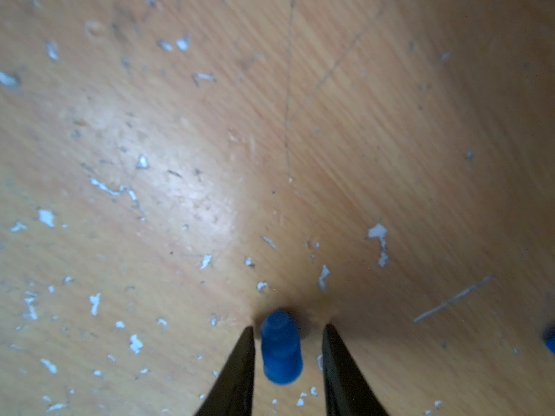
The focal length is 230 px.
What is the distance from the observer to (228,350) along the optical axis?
0.103 meters

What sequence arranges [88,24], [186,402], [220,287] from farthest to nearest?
[186,402]
[220,287]
[88,24]

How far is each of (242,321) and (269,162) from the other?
63 mm

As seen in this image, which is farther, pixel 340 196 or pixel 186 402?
pixel 186 402

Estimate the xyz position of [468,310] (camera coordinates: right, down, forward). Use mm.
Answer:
(73, 36, 87)

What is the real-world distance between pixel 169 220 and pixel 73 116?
0.127 feet

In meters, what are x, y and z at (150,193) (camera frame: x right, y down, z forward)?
(-0.042, -0.005, 0.077)

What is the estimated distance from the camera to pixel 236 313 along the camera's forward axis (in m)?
0.094

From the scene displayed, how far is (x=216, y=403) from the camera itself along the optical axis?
0.200ft

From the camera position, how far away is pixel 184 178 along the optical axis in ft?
0.244

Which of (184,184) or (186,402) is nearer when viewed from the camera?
(184,184)

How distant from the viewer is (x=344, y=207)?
0.074 metres

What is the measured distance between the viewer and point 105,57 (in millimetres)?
63

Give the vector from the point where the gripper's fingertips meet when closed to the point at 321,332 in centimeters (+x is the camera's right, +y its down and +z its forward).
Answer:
(1.5, -0.2, 0.1)

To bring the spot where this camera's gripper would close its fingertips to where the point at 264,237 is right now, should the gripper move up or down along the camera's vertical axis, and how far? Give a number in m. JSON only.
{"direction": "up", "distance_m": 0.041}

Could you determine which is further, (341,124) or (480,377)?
(480,377)

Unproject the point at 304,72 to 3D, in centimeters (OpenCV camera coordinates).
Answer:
(0.7, -3.3, 6.1)

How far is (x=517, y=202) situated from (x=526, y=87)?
0.103 ft

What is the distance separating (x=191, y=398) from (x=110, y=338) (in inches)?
1.93

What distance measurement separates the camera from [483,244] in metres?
0.076

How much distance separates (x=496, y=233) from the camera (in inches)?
2.93

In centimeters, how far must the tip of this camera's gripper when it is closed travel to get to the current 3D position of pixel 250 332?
1.5

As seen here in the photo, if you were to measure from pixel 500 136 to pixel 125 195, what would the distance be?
0.376 feet

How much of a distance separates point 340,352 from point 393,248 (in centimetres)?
3.7

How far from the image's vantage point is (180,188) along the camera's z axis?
76mm

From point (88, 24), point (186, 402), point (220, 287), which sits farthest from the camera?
point (186, 402)

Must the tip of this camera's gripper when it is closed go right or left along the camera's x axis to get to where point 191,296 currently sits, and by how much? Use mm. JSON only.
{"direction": "left", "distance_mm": 36}
